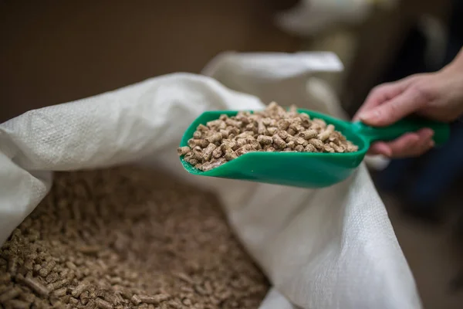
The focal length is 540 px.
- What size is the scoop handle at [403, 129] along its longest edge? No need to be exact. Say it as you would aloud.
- Eleven centimetres
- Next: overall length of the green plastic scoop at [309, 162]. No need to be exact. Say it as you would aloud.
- Twenty-six centimetres
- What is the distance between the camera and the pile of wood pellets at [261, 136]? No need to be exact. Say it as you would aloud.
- Fifty-two centimetres
